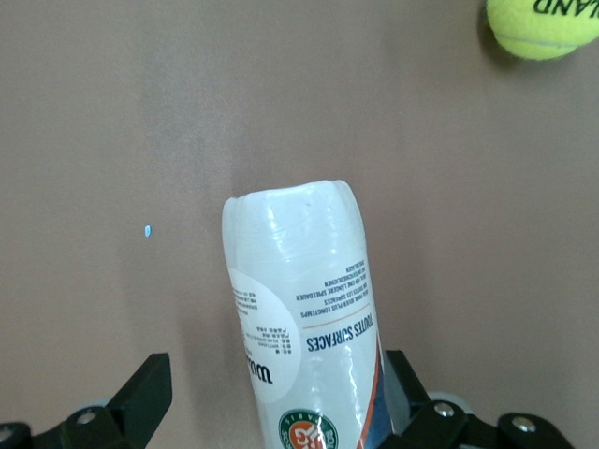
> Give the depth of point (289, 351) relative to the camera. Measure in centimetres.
16.9 cm, roughly.
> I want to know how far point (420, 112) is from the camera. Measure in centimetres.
23.3 cm, roughly.
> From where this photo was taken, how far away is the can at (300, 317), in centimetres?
It's roughly 16.6 cm from the lens.
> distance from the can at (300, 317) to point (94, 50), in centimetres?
Roughly 19.7 cm.
